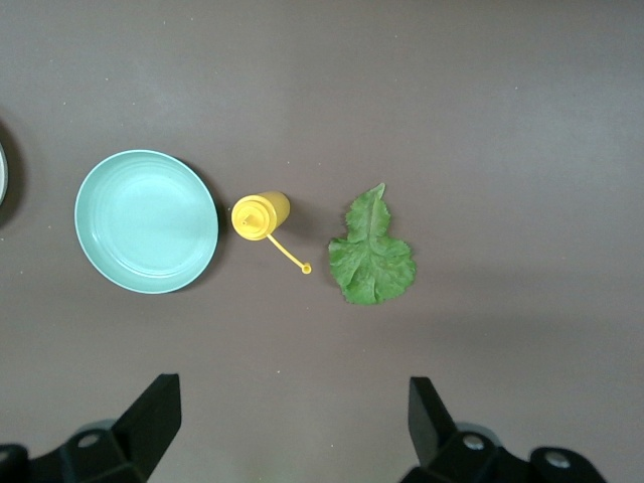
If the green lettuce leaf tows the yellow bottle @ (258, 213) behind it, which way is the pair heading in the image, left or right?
right

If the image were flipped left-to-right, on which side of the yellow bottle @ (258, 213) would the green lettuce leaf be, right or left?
left

